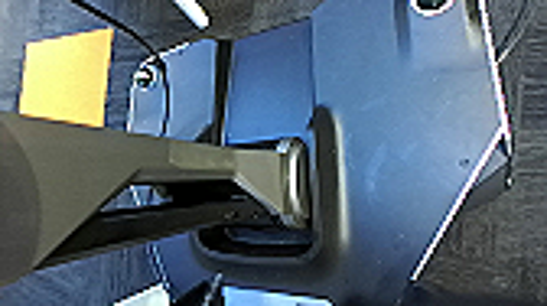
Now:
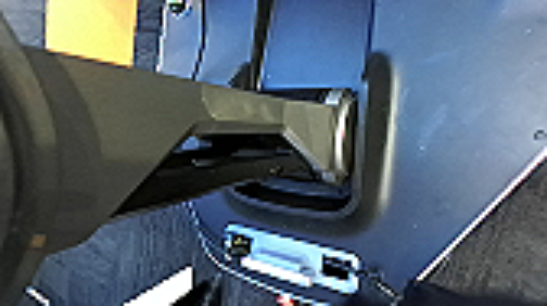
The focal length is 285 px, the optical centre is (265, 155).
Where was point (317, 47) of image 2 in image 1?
[270, 105]
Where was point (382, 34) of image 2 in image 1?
[323, 90]
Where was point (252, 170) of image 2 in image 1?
[204, 216]
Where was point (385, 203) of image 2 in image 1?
[347, 242]
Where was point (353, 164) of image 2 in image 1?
[311, 207]
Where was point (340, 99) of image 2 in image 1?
[288, 146]
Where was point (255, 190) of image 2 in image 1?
[224, 245]
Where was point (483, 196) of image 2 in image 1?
[432, 224]
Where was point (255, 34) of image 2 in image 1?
[215, 99]
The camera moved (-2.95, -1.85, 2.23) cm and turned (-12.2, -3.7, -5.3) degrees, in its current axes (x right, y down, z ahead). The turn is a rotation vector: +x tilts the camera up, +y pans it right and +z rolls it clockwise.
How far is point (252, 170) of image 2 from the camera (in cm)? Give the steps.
In image 1: (204, 216)
Lens distortion: small
Corrected for the turn = (204, 216) rotated by (12.2, 3.7, 5.3) degrees = (222, 149)
Disparity in x = 222 - 252 = -30 px
Pixels from centre = 222 - 265 = -43 px
Depth = (focal length * move right - pixels from centre * move ahead) / disparity = (285 * (-2.95) - (-43) * 2.23) / (-30) = (-840.75 - (-95.89)) / (-30) = -744.86 / (-30) = 24.8 cm
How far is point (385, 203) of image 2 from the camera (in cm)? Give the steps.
In image 1: (347, 242)
Lens distortion: small
Corrected for the turn = (347, 242) rotated by (12.2, 3.7, 5.3) degrees = (358, 188)
Disparity in x = 358 - 385 = -27 px
Pixels from centre = 358 - 265 = 93 px
Depth = (focal length * move right - pixels from centre * move ahead) / disparity = (285 * (-2.95) - 93 * 2.23) / (-27) = (-840.75 - 207.39) / (-27) = -1048.14 / (-27) = 38.8 cm
